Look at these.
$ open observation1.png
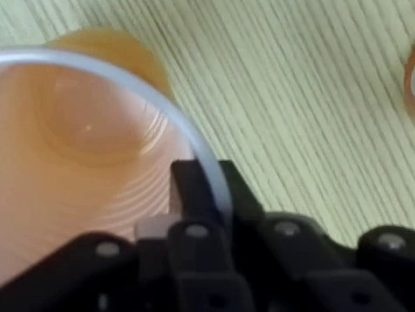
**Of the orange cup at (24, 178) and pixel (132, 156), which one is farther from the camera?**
pixel (132, 156)

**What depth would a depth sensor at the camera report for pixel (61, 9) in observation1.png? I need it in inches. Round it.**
11 inches

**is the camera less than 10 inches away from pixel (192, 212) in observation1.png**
yes

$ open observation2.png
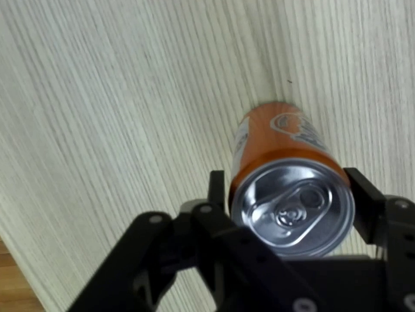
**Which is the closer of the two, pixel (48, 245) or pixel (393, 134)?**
pixel (393, 134)

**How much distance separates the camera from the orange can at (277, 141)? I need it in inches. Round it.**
6 inches

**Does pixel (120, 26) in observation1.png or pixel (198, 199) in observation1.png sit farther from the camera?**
pixel (120, 26) in observation1.png

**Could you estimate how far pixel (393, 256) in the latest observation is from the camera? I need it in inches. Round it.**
3 inches

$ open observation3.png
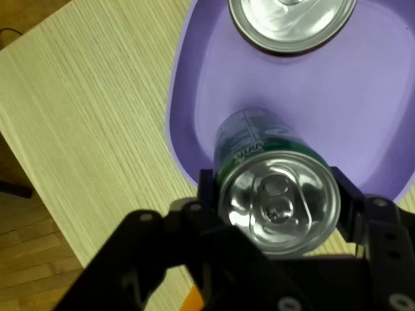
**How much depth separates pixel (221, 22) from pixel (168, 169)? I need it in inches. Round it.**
2 inches

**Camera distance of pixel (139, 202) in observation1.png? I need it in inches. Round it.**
9 inches

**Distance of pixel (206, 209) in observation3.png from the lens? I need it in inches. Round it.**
5 inches

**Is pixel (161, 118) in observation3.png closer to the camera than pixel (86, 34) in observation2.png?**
no

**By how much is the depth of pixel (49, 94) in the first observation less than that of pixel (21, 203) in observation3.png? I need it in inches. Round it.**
40 inches

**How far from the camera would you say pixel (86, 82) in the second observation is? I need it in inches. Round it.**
9 inches

